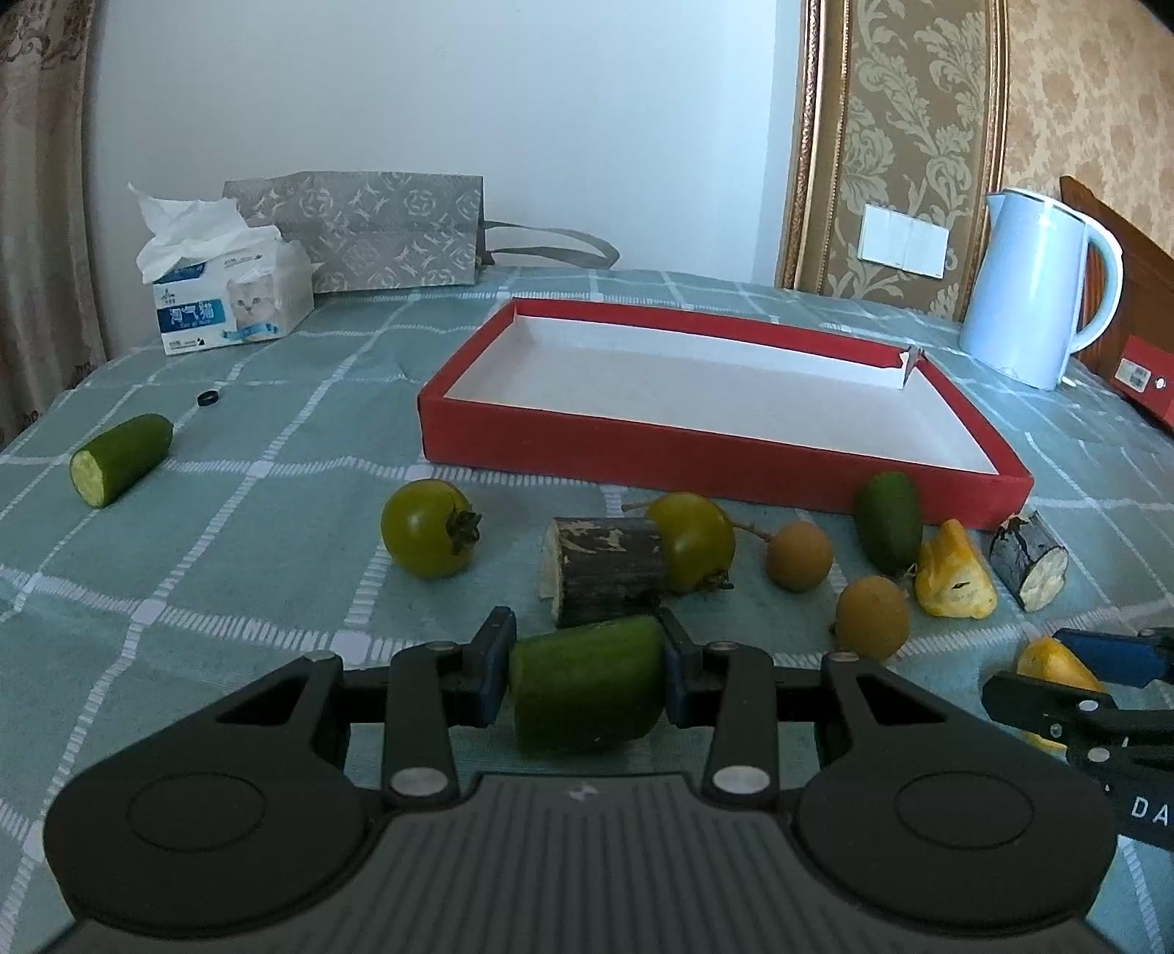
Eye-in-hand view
1. closer to camera: the green tomato located at (430, 521) or the grey patterned paper bag located at (373, 230)?
The green tomato
2. How wide does the hand have to open to take the green tomato located at (430, 521)?
Approx. 35 millimetres
